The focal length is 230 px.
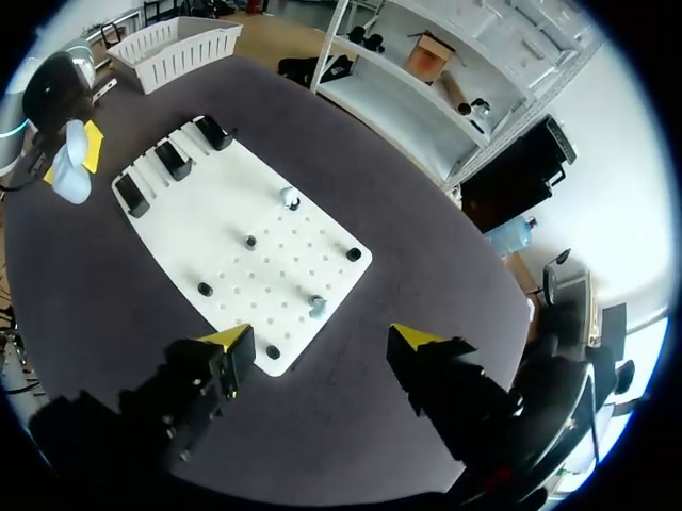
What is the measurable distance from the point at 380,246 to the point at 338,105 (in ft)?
4.992

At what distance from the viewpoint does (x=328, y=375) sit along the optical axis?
19.2 cm

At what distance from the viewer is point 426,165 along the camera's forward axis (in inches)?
49.14

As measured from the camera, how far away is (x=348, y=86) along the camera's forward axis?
4.412 feet

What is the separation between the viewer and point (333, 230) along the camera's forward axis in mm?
235

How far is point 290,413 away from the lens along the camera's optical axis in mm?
170

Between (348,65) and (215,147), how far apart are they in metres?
1.832

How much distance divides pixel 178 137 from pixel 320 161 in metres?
0.194

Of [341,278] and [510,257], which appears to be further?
[510,257]

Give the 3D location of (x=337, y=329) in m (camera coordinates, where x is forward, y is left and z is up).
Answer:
(0.210, -0.009, -0.079)

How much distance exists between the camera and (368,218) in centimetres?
26.1

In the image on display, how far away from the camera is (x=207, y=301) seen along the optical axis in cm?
17.8

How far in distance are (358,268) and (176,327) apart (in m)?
0.191

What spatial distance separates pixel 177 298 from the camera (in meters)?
0.175

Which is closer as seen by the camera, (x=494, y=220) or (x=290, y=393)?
(x=290, y=393)

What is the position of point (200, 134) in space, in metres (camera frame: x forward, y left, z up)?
(0.229, 0.163, 0.146)

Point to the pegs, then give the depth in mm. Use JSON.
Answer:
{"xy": [354, 252], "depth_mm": 227}
